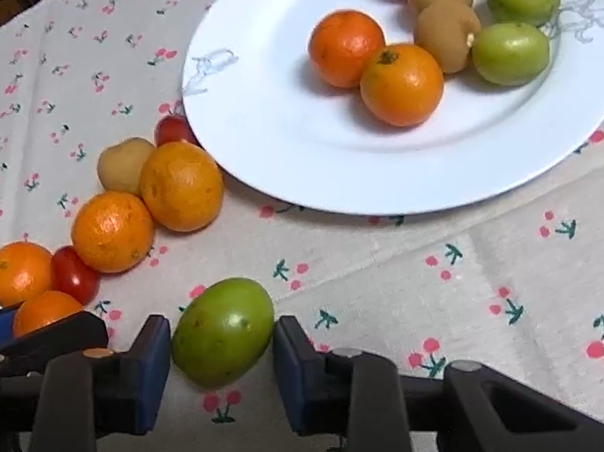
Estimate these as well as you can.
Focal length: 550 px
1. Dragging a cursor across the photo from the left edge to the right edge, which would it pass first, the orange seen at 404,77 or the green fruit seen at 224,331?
The green fruit.
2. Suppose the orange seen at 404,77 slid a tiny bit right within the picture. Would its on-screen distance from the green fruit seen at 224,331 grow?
Yes.
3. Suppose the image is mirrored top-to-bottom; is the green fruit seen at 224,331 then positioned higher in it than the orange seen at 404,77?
Yes.
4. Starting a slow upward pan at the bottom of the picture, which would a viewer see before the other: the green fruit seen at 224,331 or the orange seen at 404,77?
The green fruit.
